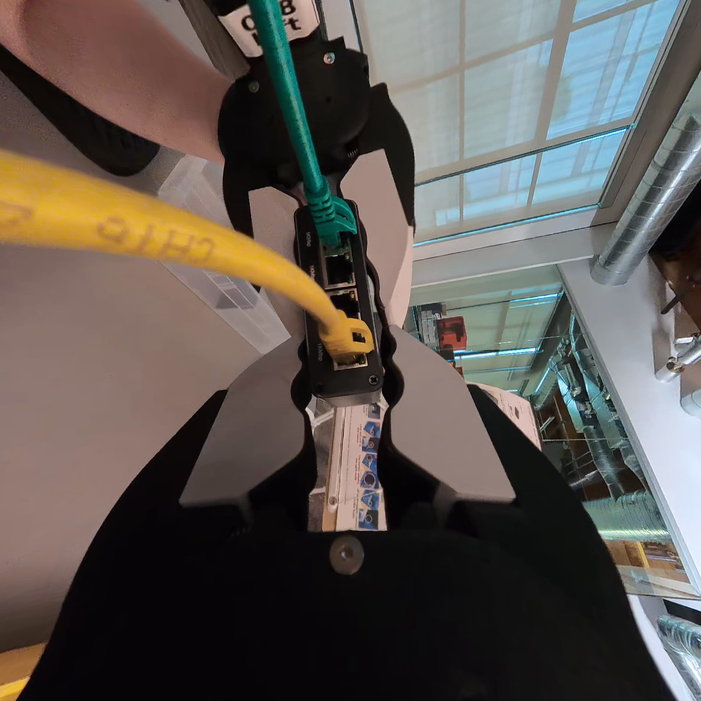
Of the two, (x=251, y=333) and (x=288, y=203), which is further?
(x=251, y=333)

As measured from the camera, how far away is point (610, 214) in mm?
3049

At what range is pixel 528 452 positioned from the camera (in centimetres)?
7.3

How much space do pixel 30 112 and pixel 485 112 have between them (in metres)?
3.112

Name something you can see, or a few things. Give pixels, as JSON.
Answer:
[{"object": "switch", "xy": [339, 303]}]

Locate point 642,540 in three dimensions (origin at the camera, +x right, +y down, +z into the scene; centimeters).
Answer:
(308.3, 200.3, 310.6)

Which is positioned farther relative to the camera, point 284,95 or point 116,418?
point 116,418

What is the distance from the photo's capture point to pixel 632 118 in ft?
7.900

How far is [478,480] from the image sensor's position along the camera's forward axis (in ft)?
0.219

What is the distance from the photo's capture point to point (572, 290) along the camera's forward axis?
9.892 feet

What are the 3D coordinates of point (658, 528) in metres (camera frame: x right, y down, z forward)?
(2.918, 1.692, 2.790)

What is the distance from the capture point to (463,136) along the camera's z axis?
257.6cm

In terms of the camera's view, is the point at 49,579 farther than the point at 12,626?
Yes

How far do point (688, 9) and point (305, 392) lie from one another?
3.526 meters

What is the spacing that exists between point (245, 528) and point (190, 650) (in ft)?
0.082

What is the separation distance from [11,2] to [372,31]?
8.935ft

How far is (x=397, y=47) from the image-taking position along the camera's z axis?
211.1cm

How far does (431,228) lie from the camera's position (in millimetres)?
3392
